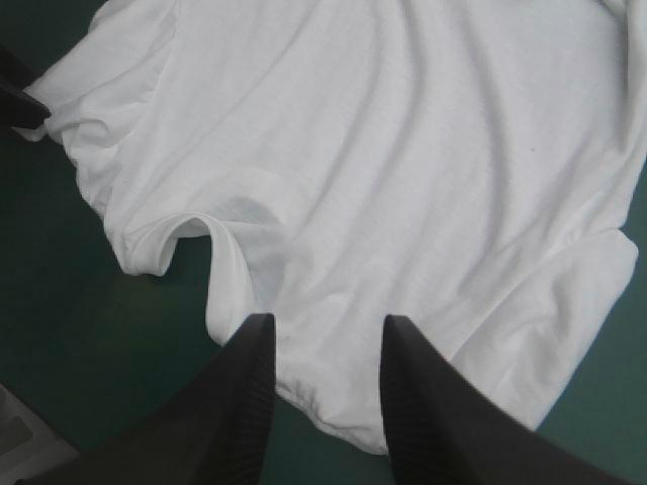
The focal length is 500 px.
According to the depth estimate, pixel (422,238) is 339 millimetres from the camera.
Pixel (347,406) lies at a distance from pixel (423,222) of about 129 millimetres.
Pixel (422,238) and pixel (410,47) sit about 152 millimetres from each other.
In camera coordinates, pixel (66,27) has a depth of 459 millimetres.
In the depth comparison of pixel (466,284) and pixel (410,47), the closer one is pixel (466,284).
